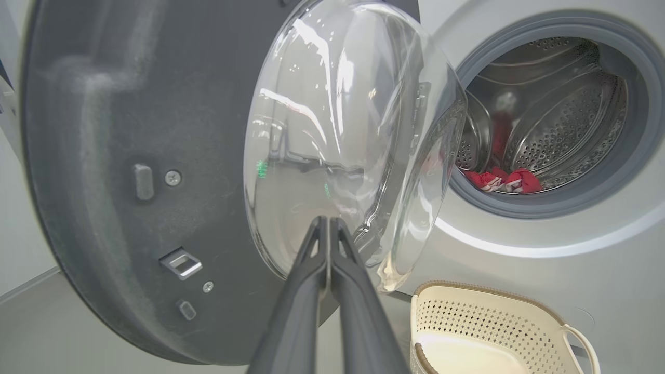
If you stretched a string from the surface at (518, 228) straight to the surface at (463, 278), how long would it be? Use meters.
0.147 m

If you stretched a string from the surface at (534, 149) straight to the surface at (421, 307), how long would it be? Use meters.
0.525 m

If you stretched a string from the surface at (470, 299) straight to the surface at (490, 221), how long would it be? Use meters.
0.160 m

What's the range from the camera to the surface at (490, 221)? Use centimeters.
46.7 cm, roughly.

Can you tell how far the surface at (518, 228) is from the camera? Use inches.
17.8 in, roughly.

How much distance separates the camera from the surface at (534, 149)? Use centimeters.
Estimated at 66.0 cm.

